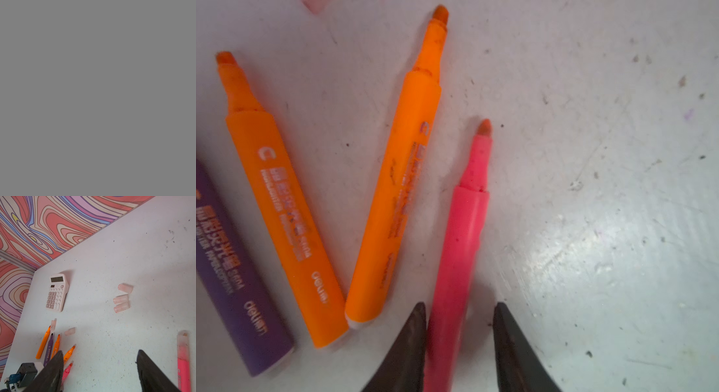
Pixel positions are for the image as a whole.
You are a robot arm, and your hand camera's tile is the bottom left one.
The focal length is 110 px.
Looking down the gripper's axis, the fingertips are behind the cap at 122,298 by 18.3 cm.
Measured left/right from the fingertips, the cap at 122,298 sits 6.4 cm to the right.
